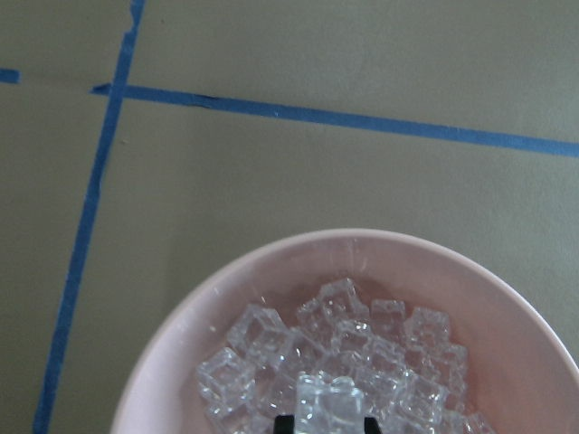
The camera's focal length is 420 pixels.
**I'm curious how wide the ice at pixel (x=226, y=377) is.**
31 mm

